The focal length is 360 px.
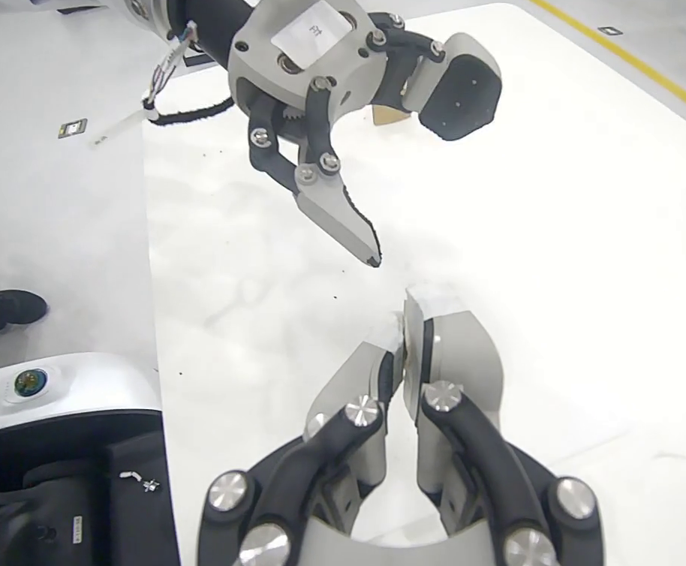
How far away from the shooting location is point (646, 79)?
168.1cm

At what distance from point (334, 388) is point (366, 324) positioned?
0.607ft

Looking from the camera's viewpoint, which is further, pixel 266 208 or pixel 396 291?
pixel 266 208

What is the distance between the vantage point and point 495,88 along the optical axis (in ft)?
0.64

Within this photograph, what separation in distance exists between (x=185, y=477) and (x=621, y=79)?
25.00 inches

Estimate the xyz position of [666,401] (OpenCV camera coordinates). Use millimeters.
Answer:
(220, 80, 207)

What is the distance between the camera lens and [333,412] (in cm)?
8.7

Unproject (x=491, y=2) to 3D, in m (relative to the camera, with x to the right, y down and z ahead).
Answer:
(0.980, -1.856, 2.303)

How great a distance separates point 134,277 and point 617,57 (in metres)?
2.57

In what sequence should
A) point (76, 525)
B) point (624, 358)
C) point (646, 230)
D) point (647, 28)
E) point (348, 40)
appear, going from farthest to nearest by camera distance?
1. point (647, 28)
2. point (76, 525)
3. point (646, 230)
4. point (624, 358)
5. point (348, 40)

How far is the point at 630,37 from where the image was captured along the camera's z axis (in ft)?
6.40

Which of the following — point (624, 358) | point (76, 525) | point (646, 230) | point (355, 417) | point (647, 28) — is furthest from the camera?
point (647, 28)

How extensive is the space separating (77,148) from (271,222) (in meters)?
1.78

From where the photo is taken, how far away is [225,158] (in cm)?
42.3

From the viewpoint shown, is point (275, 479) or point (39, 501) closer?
point (275, 479)

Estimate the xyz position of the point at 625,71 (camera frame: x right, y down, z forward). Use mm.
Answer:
(1489, -1129, 1726)

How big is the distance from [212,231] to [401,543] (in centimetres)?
30.2

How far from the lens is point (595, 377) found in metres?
0.23

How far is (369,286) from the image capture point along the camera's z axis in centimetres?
29.6

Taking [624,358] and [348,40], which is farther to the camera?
[624,358]

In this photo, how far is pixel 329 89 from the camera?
17.0cm

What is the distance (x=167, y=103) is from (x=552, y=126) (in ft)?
1.57

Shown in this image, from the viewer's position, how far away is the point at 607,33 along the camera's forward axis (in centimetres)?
198.9
